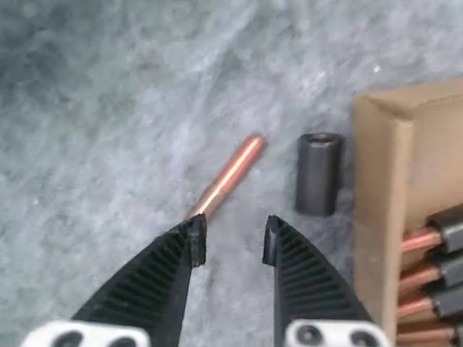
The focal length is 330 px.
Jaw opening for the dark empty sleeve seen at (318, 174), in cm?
That'd be about 1.9 centimetres.
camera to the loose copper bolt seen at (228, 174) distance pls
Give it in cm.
14.0 centimetres from the camera.
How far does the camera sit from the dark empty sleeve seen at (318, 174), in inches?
That's 5.3 inches.
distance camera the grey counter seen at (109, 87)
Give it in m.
Depth: 0.128 metres.
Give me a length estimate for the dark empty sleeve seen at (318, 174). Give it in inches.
It's about 1.4 inches long.
